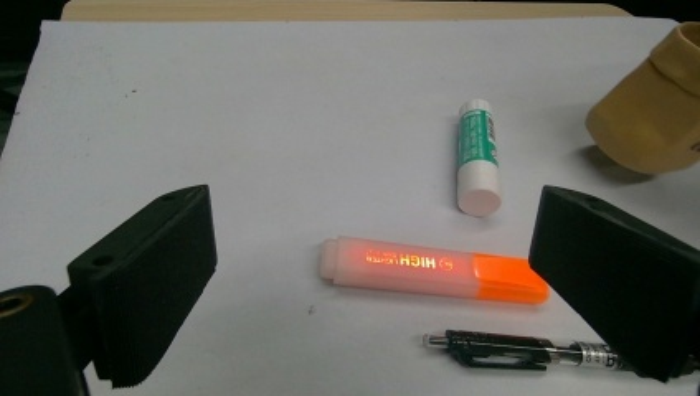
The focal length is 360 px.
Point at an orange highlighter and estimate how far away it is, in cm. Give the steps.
Position in the image: (428, 268)
Endpoints: (432, 293), (437, 249)
Apparent span = sqrt((437 - 432)^2 + (293 - 249)^2) = 44 px
Physical span: about 2.3 cm
Distance from the camera = focal length * physical span / apparent span = 360 * 2.3 / 44 = 18.8 cm
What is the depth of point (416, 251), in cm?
18.9
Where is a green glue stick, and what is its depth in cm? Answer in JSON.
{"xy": [477, 155], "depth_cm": 23.1}
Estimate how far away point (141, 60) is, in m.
0.273
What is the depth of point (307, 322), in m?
0.170
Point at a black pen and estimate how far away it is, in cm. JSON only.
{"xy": [512, 350], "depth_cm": 17.0}
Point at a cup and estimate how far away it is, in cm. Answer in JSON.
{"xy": [651, 106], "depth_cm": 23.4}
